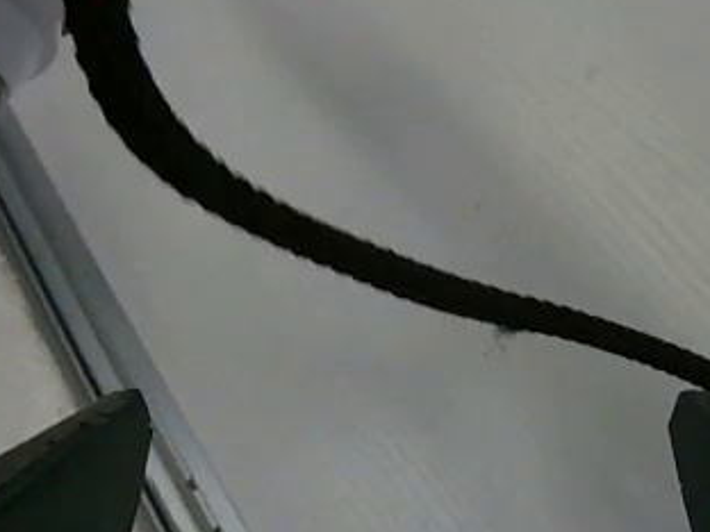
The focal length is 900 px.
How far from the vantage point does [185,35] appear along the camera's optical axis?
0.434 metres

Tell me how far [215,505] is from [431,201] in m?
0.143

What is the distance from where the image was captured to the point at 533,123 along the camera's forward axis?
340 mm

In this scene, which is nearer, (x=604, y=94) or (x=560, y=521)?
(x=560, y=521)

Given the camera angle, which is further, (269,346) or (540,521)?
(269,346)

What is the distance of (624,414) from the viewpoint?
29.1 centimetres

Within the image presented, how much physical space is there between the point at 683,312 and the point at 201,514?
19.2 cm

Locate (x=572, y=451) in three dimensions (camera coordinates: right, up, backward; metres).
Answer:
(0.073, -0.062, -0.295)

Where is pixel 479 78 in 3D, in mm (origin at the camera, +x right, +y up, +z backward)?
(50, 75, -357)

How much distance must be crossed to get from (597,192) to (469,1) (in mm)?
106

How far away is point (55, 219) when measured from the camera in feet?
1.405

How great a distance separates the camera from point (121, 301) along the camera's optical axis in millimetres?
395

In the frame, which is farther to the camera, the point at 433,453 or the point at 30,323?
the point at 30,323

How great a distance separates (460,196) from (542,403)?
87 mm

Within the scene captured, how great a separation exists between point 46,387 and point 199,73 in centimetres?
15.6

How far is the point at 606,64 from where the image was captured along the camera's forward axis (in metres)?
0.336

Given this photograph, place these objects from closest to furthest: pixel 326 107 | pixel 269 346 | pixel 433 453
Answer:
1. pixel 433 453
2. pixel 269 346
3. pixel 326 107

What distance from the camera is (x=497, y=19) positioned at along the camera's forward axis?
36.3cm

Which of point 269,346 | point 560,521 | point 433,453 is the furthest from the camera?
point 269,346

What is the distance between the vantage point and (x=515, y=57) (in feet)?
1.159

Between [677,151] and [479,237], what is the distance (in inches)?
3.07

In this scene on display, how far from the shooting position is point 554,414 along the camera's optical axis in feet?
0.988

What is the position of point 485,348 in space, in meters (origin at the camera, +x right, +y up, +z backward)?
(0.047, -0.030, -0.319)
